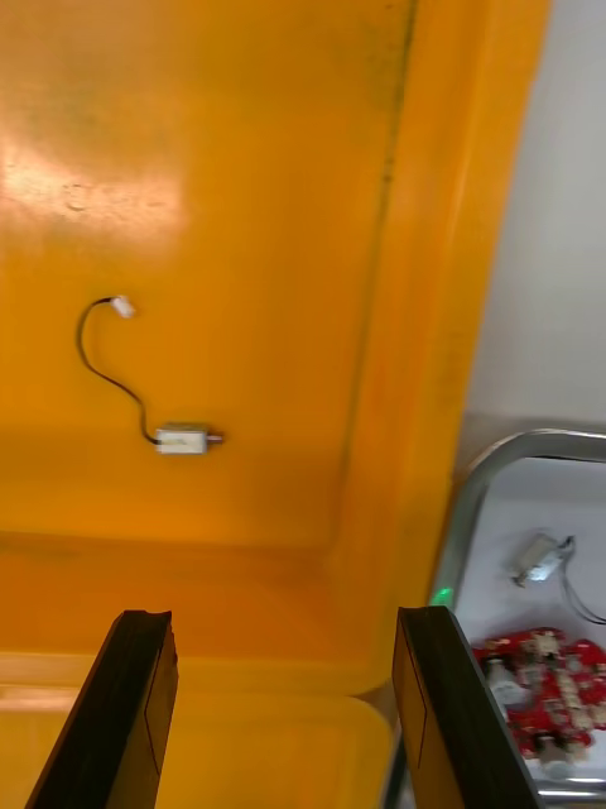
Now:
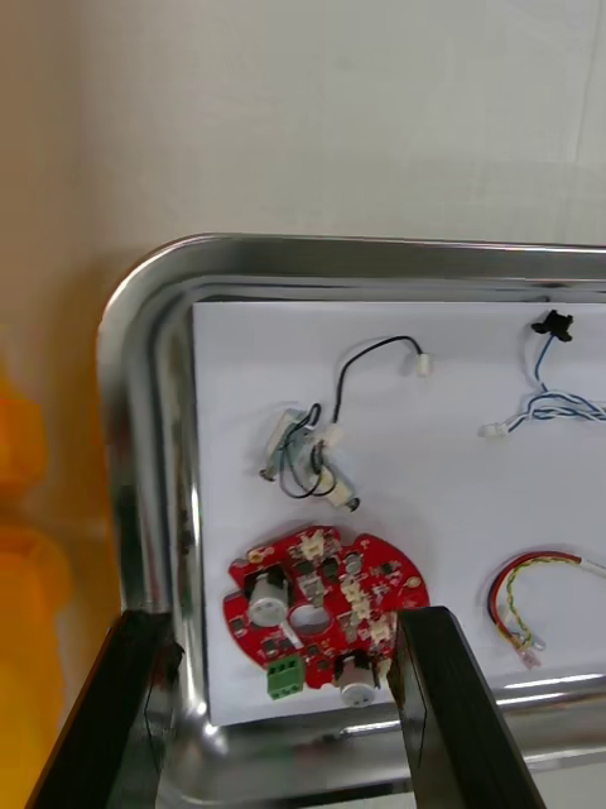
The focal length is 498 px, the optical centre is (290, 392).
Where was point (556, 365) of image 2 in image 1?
out of view
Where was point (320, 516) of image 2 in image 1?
[544, 617]
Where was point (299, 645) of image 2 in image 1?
[507, 719]
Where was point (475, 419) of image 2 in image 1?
out of view
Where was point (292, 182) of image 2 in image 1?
[587, 375]
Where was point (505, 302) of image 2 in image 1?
out of view
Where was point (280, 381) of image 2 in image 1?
[543, 513]
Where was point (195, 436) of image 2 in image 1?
[470, 547]
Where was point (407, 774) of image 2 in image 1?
out of view
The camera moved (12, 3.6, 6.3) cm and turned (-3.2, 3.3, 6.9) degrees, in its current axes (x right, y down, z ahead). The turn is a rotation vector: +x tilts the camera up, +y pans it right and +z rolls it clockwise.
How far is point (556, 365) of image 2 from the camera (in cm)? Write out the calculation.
In image 1: out of view, so can't triangulate
Depth ≈ 20.6 cm
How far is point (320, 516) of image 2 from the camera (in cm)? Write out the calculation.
In image 1: (544, 617)
Lens distortion: small
Without the rotation = (544, 617) rotated by (3.2, -3.3, -6.9) degrees = (526, 550)
Disparity in x = 526 - 320 = 206 px
Pixels from centre = 526 - 290 = 236 px
Depth = (focal length * move right - pixels from centre * move ahead) / disparity = (498 * 12 - 236 * 6.3) / 206 = (5976 - 1486.8) / 206 = 4489.2 / 206 = 21.8 cm
